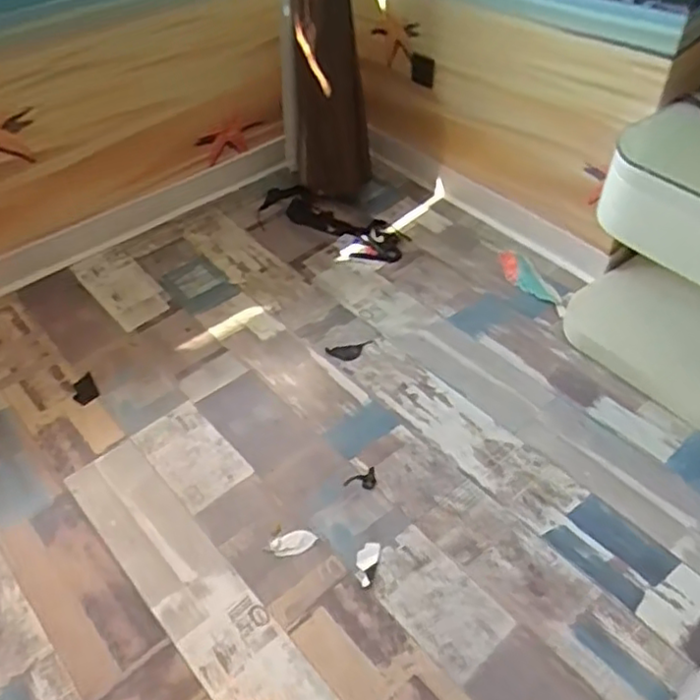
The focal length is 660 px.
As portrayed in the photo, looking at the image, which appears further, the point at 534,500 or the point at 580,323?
the point at 580,323

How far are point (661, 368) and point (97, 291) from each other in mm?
1410

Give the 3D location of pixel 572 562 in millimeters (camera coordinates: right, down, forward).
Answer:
(421, 402, 1254)

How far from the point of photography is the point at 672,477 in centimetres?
136.1

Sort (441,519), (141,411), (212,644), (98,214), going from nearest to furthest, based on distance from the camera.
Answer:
(212,644), (441,519), (141,411), (98,214)

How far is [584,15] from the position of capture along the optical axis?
1444 millimetres

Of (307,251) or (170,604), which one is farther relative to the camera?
(307,251)

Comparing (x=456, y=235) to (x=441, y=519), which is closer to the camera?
(x=441, y=519)

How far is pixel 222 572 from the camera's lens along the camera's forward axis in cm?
126.3

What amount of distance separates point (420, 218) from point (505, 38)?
1.759ft

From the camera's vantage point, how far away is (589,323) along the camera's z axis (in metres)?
1.59

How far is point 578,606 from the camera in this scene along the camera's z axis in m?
1.20

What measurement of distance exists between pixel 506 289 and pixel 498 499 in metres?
0.61

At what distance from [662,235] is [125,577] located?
1259mm

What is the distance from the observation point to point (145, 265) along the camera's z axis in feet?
6.14

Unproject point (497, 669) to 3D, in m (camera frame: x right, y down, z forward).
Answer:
(0.255, 0.549, 1.143)

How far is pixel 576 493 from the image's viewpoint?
1.35 metres

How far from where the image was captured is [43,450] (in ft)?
4.70

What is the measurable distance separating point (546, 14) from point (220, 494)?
1289 millimetres

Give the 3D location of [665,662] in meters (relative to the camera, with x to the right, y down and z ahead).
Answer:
(0.532, 0.528, 1.122)

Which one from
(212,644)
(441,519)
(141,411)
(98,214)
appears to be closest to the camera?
(212,644)

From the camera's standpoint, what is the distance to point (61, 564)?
4.116 ft

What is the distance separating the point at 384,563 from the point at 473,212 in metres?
1.07
